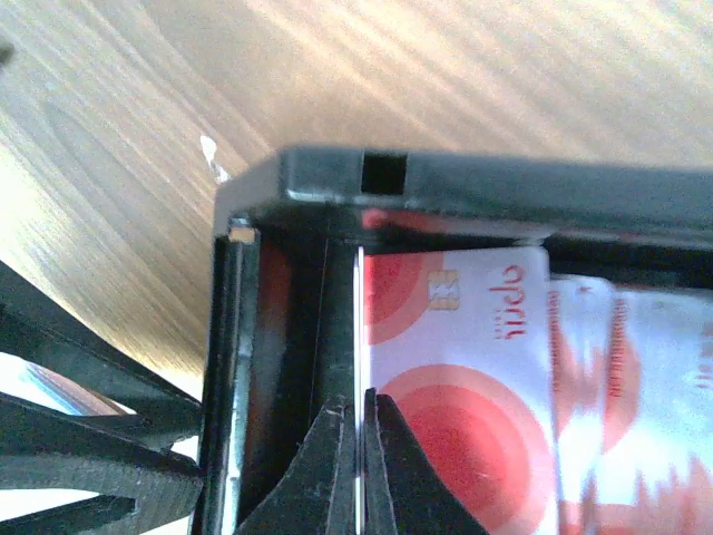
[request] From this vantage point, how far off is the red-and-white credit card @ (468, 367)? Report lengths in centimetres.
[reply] 11.6 cm
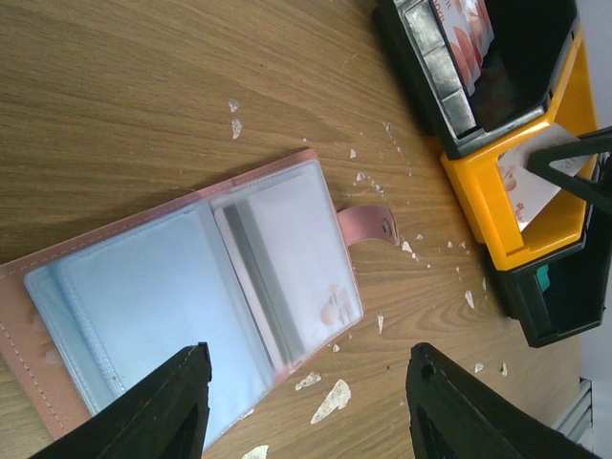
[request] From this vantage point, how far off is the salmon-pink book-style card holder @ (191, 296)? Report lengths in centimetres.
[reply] 15.1 cm
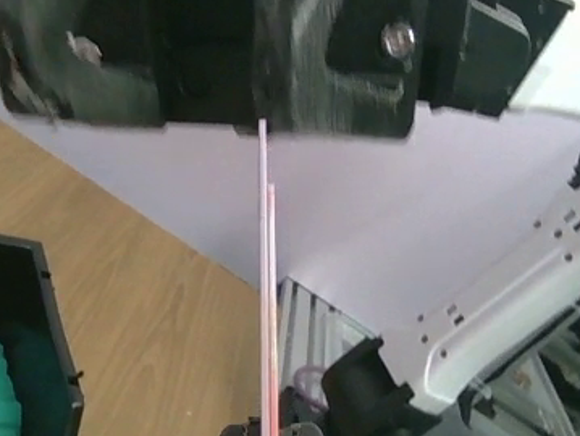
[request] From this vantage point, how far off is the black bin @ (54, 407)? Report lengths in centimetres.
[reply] 37.6 cm
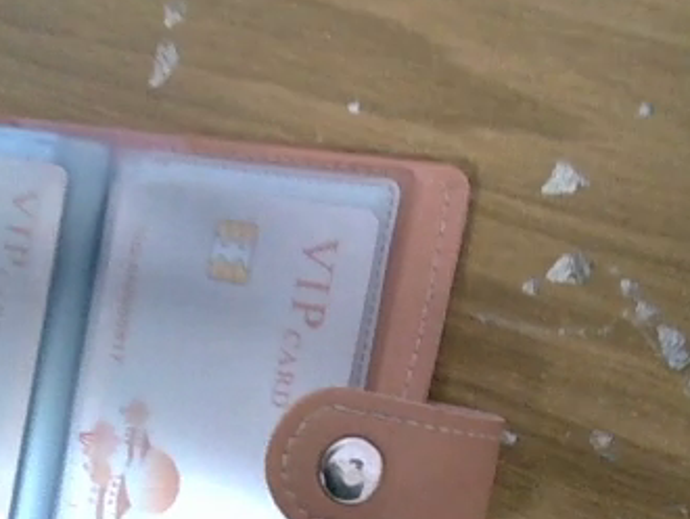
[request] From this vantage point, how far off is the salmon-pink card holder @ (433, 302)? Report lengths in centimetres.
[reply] 14.4 cm
